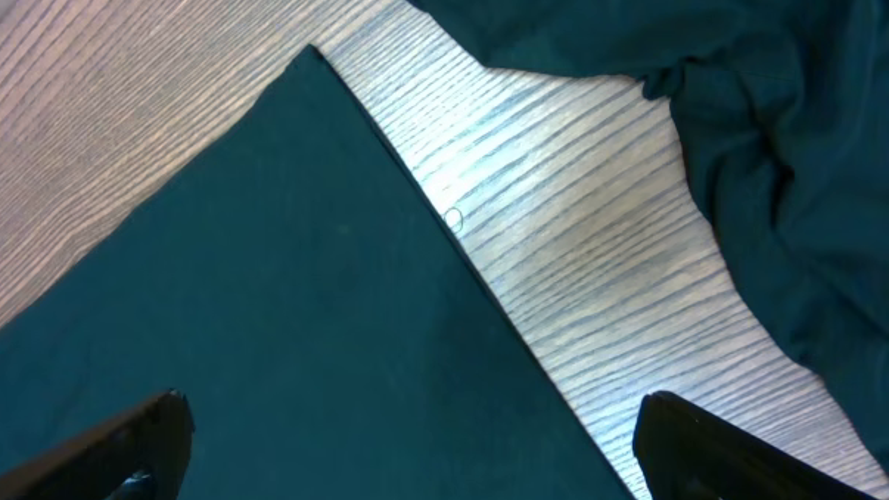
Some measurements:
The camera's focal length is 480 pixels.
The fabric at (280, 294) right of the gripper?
no

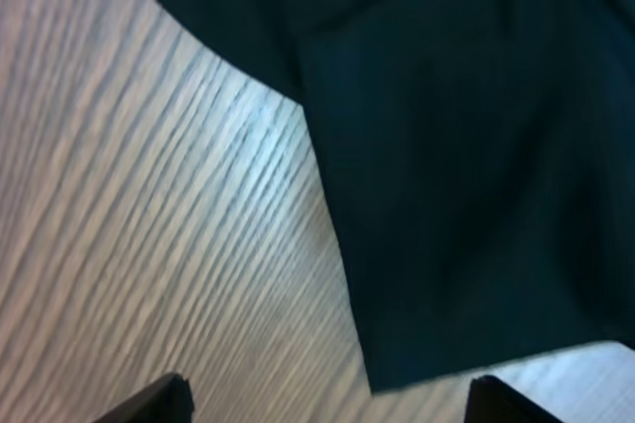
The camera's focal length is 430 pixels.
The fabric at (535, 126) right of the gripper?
yes

